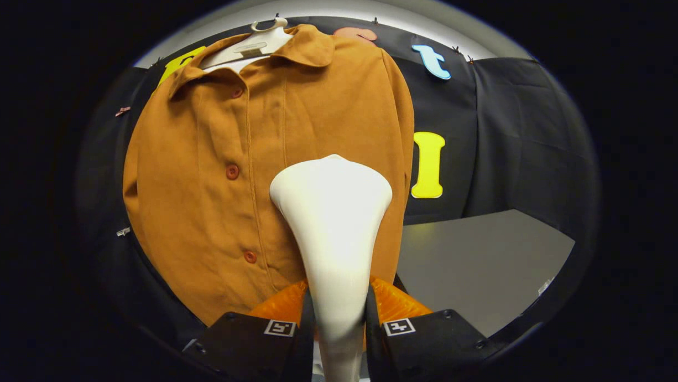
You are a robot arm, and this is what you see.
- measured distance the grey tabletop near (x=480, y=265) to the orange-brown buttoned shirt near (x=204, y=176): 387 mm.
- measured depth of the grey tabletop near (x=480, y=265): 190 mm.
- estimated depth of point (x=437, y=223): 337 mm.
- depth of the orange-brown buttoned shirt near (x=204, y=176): 150 mm.
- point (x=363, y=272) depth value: 109 mm.
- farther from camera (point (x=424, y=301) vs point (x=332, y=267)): Point (x=424, y=301).
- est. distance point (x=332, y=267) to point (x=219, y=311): 209 mm.
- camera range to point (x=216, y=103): 141 mm.
